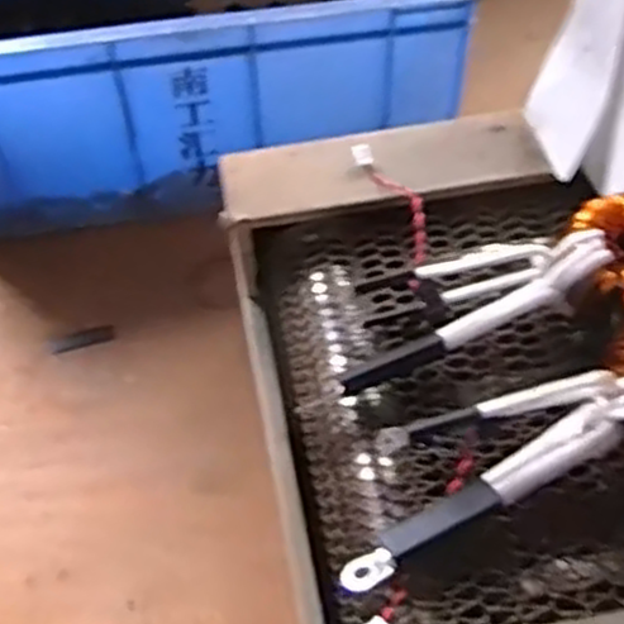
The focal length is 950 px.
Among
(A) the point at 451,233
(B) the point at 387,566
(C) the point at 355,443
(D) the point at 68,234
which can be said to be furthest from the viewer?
(D) the point at 68,234

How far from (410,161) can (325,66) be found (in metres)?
0.201

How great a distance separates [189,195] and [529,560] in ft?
1.757

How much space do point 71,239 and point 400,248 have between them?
0.413 meters

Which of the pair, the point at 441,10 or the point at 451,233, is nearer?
the point at 451,233

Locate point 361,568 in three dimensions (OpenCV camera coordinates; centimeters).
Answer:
(2.7, 14.1, 52.9)

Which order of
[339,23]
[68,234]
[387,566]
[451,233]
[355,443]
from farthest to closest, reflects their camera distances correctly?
[68,234], [339,23], [451,233], [355,443], [387,566]

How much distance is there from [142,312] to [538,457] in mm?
457

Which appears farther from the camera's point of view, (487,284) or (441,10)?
(441,10)

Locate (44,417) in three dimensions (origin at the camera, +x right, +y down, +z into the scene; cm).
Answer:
(-23.2, 9.1, 82.0)

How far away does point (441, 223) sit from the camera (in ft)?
2.242

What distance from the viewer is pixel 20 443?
2.648 ft

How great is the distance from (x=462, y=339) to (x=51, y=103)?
17.61 inches

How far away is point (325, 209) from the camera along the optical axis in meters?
0.664

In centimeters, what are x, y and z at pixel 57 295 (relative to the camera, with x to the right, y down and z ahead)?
(-24.2, -1.6, 89.2)

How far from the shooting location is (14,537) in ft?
2.488

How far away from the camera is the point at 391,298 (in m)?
0.638

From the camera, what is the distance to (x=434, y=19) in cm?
81.9

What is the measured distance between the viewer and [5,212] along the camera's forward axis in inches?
36.02

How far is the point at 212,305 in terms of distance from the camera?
882mm

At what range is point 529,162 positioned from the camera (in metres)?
0.677

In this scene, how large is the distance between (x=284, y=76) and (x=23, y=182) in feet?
0.892

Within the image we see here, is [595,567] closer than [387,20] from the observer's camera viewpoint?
Yes
